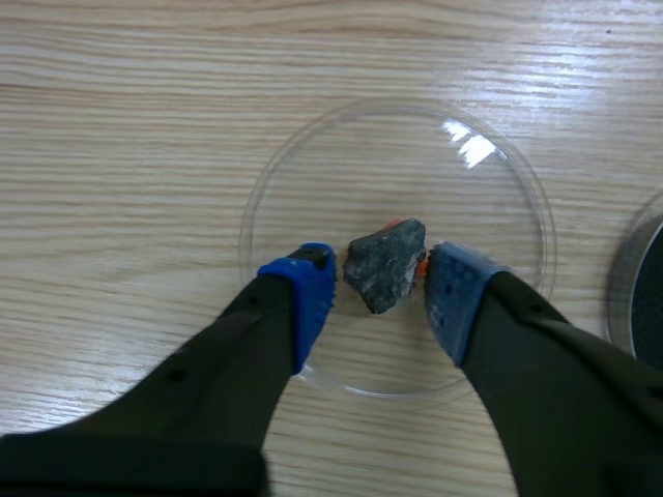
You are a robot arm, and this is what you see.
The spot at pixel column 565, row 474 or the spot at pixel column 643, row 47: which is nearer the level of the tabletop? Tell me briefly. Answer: The spot at pixel column 643, row 47 is lower.
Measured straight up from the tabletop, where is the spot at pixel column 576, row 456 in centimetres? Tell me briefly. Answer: Its height is 5.4 cm.
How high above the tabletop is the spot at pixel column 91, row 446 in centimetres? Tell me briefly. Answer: It's 8.6 cm up.
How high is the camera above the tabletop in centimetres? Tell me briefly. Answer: It's 13.0 cm up.
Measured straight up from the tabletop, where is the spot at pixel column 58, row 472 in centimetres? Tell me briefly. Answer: Its height is 8.9 cm.
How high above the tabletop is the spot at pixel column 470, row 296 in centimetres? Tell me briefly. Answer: Its height is 1.5 cm.
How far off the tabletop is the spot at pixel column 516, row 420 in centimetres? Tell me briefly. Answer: Its height is 3.5 cm.
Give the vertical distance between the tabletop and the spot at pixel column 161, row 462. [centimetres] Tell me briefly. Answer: Its height is 8.6 cm.
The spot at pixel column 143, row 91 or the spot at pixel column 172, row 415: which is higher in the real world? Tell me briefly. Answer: It's the spot at pixel column 172, row 415.
